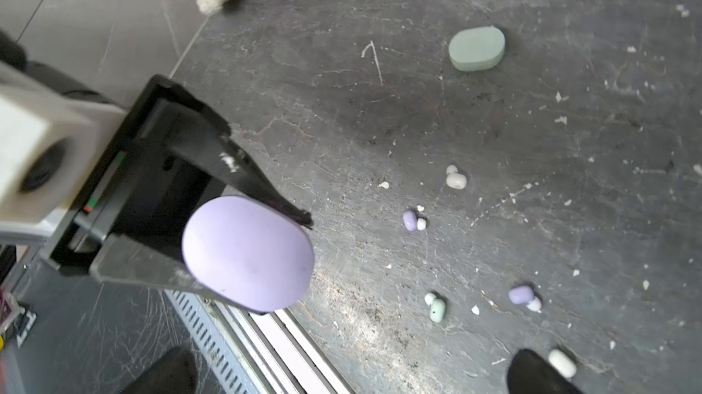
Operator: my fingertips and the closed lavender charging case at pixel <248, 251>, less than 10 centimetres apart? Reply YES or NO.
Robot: YES
